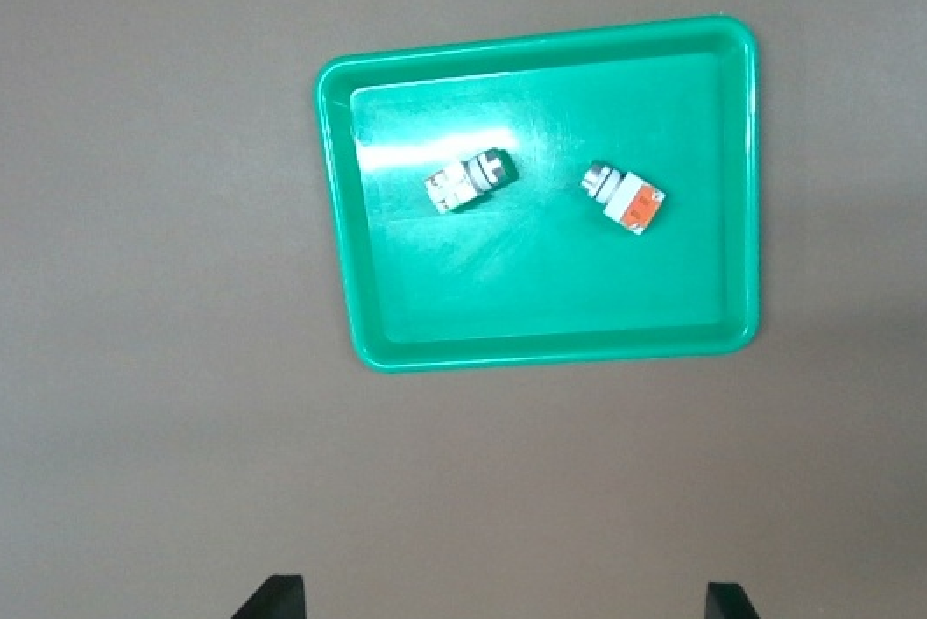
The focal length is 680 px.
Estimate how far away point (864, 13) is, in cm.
49.7
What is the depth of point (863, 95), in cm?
51.2
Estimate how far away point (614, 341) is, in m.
0.567
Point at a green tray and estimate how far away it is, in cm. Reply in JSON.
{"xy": [526, 277], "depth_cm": 57.2}
